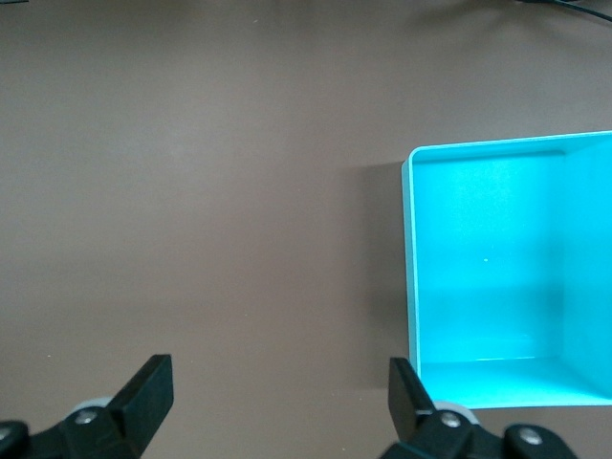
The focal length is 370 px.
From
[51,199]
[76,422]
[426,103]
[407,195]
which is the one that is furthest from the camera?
[51,199]

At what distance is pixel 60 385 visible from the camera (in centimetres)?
59.3

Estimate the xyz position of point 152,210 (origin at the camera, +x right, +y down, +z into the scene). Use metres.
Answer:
(-0.231, -0.030, 0.547)

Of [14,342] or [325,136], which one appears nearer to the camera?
[325,136]

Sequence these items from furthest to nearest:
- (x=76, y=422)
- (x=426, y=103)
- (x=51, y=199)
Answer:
(x=51, y=199), (x=426, y=103), (x=76, y=422)

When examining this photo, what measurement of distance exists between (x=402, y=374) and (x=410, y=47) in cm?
48.3

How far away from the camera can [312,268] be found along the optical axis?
0.54 meters

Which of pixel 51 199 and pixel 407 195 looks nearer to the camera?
pixel 407 195

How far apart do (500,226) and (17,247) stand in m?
0.72

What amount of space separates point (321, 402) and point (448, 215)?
13.30 inches

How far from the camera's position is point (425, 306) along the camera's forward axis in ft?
1.76

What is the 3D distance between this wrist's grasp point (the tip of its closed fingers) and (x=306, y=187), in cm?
38.4

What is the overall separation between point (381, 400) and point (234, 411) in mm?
228

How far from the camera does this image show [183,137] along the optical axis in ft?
1.74

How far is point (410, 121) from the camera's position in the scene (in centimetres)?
50.7

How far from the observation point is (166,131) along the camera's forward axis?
0.53 meters

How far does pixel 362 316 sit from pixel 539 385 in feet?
0.79

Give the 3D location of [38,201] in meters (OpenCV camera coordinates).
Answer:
(-0.410, -0.045, 0.558)

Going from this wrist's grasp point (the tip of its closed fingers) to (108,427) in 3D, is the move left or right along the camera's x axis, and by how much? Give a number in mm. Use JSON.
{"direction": "left", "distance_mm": 46}

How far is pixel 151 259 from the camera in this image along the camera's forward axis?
556mm

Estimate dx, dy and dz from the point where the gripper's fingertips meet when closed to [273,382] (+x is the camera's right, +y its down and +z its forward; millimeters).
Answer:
(-42, 172, 403)

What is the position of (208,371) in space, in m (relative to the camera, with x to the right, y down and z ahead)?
(-0.154, 0.218, 0.572)

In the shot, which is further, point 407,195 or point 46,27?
point 46,27

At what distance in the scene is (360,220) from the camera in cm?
52.8

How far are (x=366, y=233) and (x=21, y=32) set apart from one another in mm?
574

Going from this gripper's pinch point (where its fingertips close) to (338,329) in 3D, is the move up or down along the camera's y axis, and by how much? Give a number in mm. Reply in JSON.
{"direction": "down", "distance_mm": 86}

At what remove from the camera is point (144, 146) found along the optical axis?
537 mm
